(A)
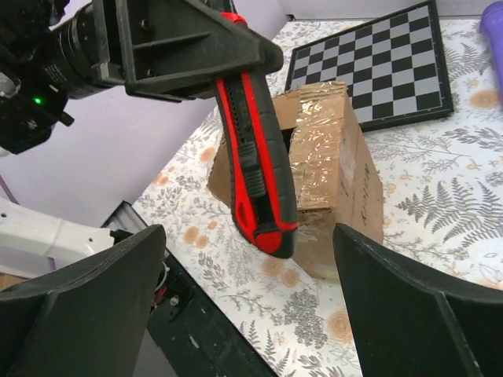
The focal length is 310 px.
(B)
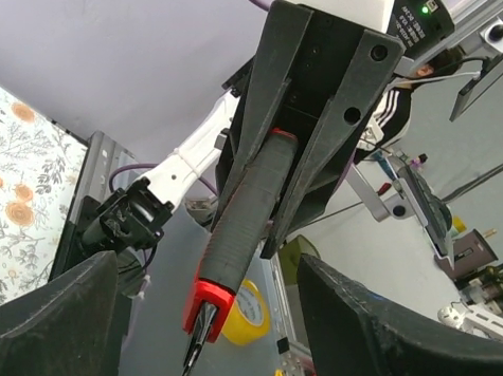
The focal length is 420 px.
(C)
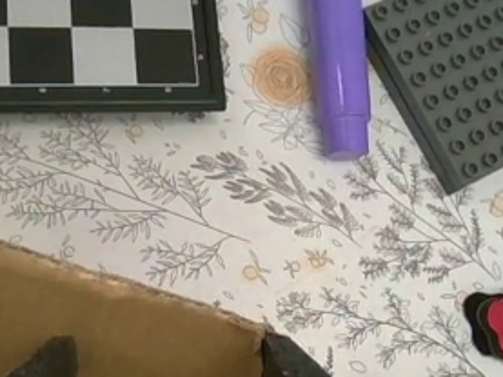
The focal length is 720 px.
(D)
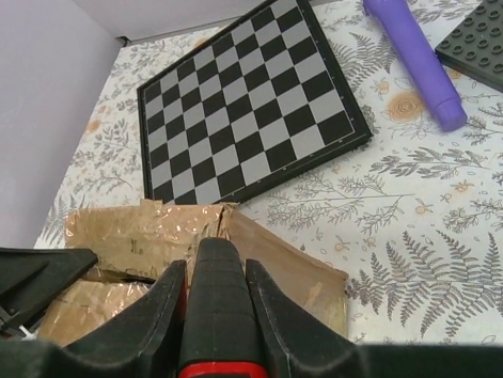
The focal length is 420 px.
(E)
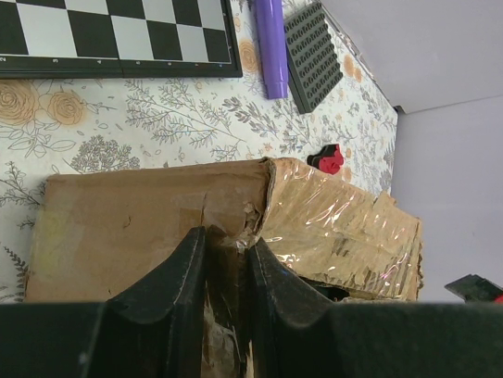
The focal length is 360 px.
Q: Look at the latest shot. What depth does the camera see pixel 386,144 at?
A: 80.8 cm.
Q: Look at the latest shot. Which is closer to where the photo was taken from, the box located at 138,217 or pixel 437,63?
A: The box located at 138,217.
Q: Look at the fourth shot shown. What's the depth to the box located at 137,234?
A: 29.6 cm.
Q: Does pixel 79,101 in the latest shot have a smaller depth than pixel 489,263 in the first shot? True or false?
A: True.
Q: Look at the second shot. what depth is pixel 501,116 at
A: 301.2 cm.
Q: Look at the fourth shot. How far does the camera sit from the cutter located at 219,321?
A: 9.4 cm.
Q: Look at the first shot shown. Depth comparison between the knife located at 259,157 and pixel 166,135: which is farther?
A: Pixel 166,135.
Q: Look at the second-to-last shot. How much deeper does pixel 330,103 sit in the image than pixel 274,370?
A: 44.3 cm.
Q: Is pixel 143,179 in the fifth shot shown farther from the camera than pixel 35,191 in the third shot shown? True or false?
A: False.
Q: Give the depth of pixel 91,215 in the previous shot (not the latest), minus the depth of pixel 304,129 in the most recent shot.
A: -23.0 cm.
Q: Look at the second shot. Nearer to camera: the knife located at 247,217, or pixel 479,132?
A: The knife located at 247,217.
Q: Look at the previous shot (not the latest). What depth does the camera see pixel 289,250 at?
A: 31.7 cm.
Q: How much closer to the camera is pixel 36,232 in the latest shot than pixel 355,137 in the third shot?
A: 17.9 cm.
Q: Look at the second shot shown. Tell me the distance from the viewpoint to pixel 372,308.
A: 9.3 cm.
